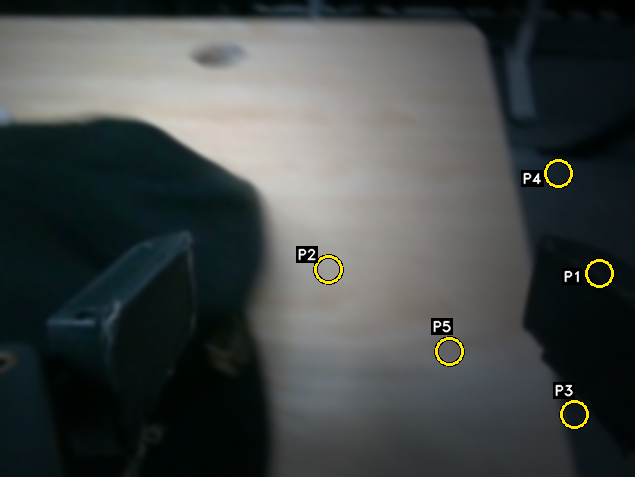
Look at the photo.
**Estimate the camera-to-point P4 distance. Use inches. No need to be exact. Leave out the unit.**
45

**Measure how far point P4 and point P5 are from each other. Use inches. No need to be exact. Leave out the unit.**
45

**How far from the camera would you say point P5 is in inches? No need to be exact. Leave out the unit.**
8

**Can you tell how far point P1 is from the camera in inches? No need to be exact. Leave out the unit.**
3

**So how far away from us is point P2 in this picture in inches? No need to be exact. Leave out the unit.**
9

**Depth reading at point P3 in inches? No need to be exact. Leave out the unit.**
29

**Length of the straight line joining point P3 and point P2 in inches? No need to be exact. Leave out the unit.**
29

